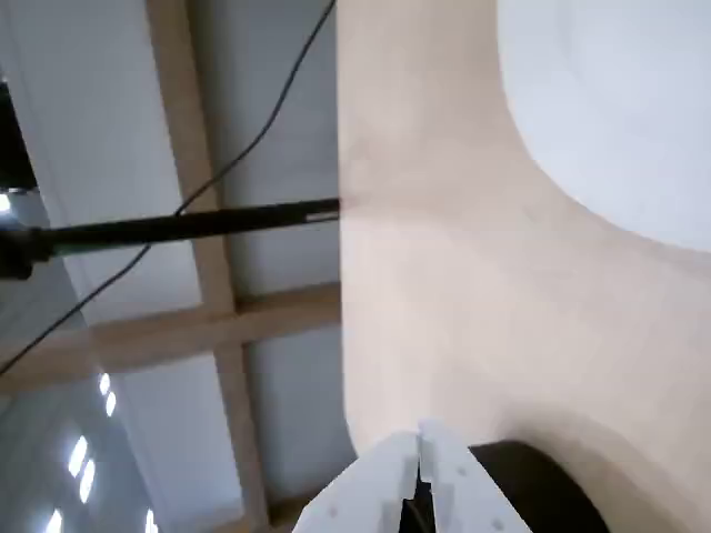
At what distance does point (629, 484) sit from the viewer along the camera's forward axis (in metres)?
0.159

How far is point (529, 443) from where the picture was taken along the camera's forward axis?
202 mm

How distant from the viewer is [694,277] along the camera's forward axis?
130mm

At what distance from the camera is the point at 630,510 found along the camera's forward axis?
159mm

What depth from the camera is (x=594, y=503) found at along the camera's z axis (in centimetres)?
17.4
